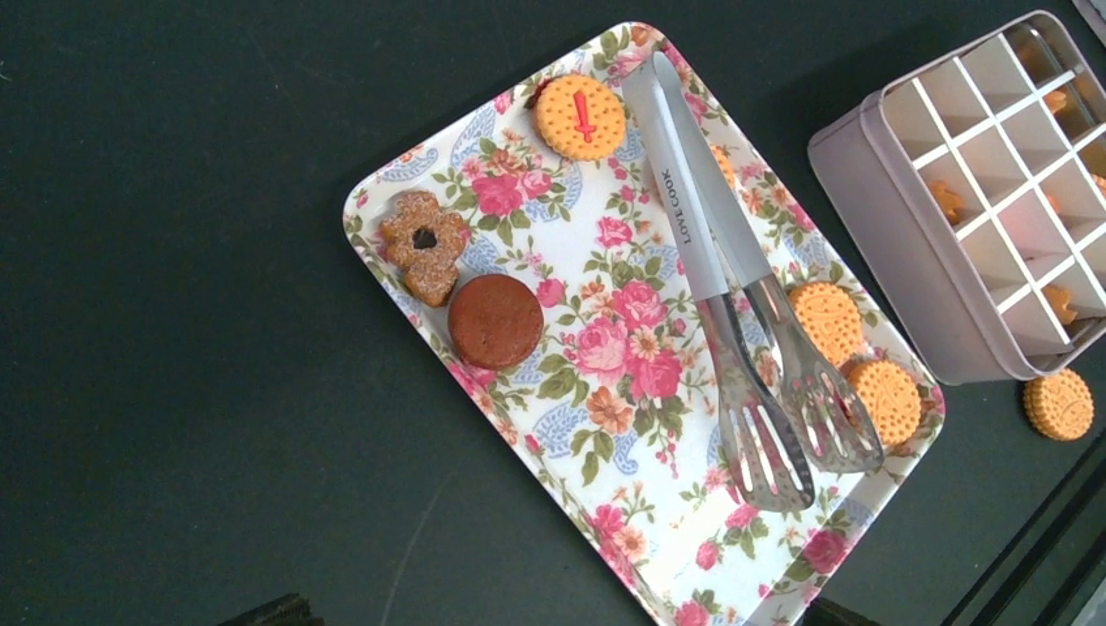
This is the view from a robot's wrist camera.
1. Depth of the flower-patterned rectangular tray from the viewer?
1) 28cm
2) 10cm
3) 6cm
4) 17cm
1) 28cm
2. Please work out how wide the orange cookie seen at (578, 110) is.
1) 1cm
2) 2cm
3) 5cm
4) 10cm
3) 5cm
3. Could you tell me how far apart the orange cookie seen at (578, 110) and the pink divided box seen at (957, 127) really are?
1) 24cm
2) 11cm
1) 24cm
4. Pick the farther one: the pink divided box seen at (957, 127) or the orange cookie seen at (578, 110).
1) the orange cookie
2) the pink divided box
2) the pink divided box
